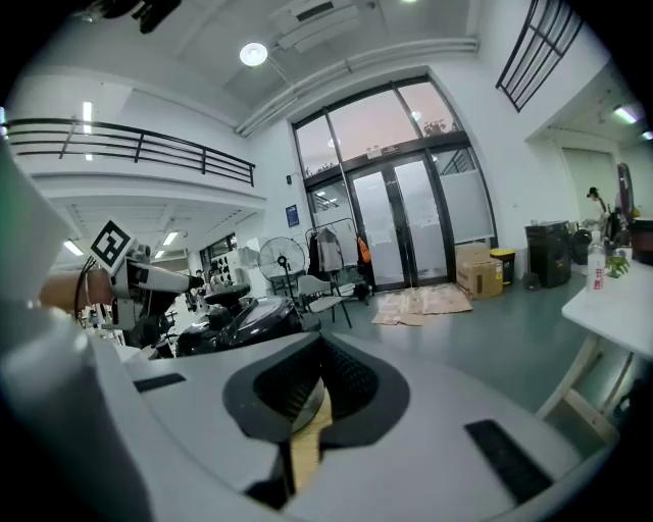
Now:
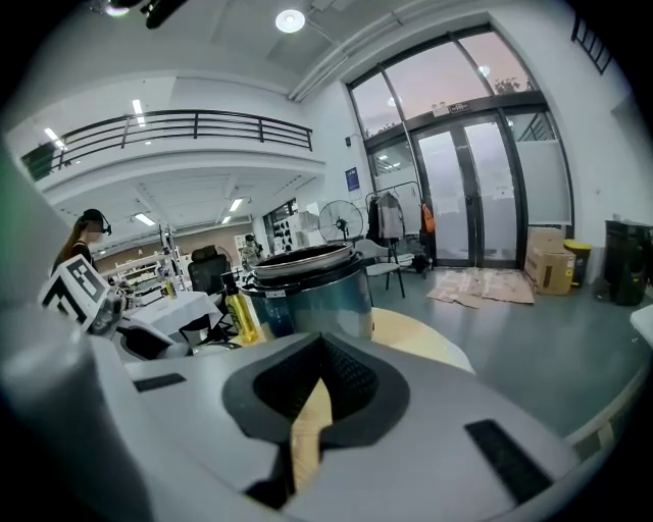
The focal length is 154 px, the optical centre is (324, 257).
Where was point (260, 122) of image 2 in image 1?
[204, 153]
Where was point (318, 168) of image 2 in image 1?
[259, 204]
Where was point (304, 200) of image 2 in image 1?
[244, 235]
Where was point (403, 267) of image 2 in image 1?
[346, 297]
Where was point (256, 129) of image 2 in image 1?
[199, 160]
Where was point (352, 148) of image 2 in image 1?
[292, 186]
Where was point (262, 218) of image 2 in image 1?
[199, 253]
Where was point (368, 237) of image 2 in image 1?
[310, 272]
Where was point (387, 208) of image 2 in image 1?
[326, 243]
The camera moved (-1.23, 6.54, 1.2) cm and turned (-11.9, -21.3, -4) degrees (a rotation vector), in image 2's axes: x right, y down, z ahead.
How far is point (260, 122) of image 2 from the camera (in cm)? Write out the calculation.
In image 1: (204, 153)
Lens distortion: too large to triangulate
Depth ≈ 251.2 cm
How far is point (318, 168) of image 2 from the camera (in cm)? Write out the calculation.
In image 1: (259, 204)
Lens distortion: too large to triangulate
Depth ≈ 332.7 cm
